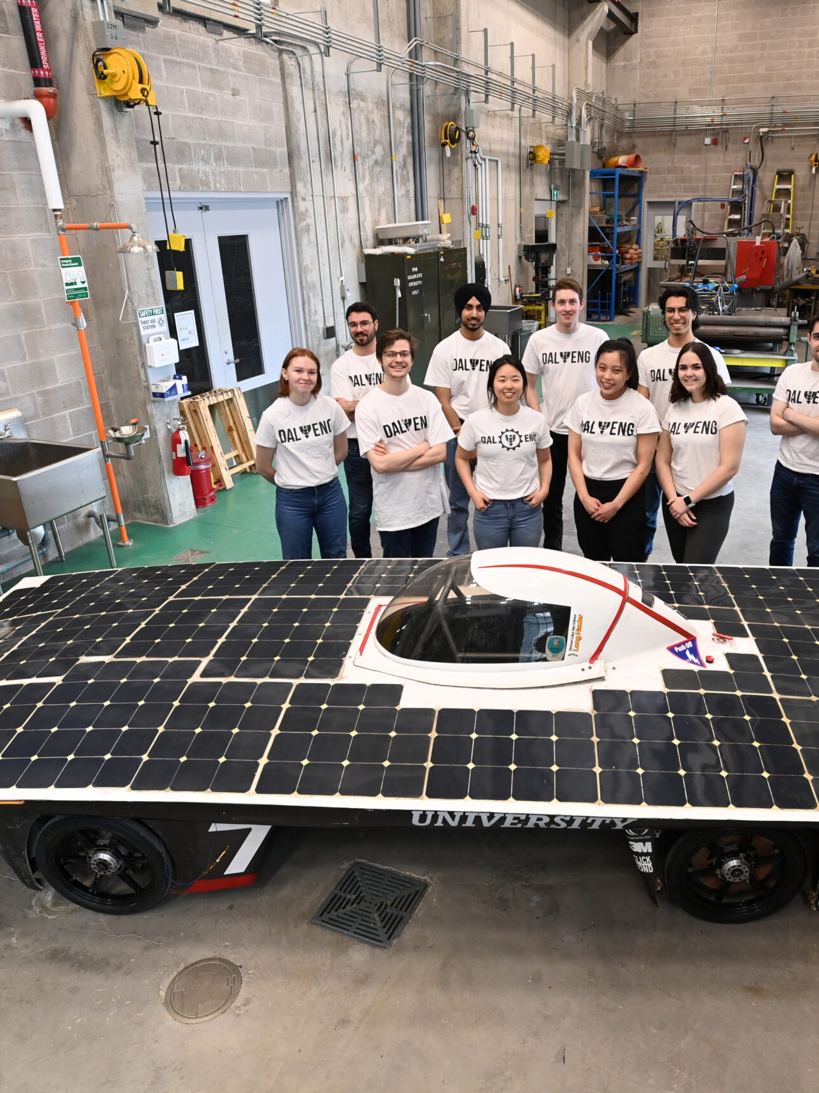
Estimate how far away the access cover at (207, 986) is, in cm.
248.7
